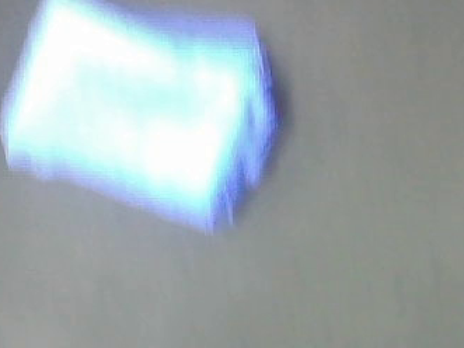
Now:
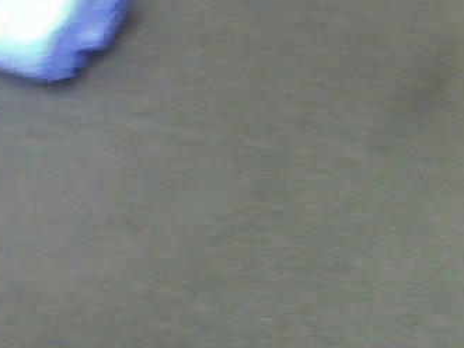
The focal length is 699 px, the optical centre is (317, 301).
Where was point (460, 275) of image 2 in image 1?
out of view
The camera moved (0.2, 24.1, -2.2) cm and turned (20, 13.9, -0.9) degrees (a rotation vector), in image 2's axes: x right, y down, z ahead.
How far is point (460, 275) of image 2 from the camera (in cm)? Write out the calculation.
Match in image 1: out of view, so can't triangulate
Estimated depth ≈ 40.3 cm
